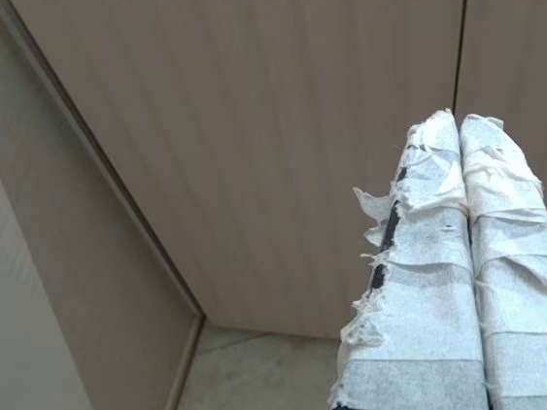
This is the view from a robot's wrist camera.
viewer distance to the spot at pixel (77,269):
91.9 centimetres
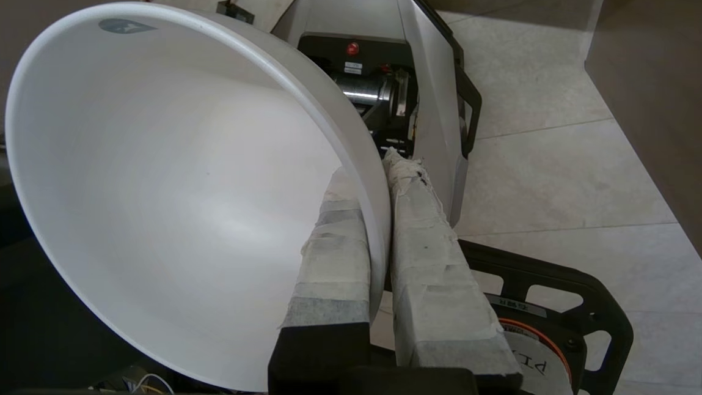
viewer distance to the spot at pixel (564,83):
103.6 centimetres
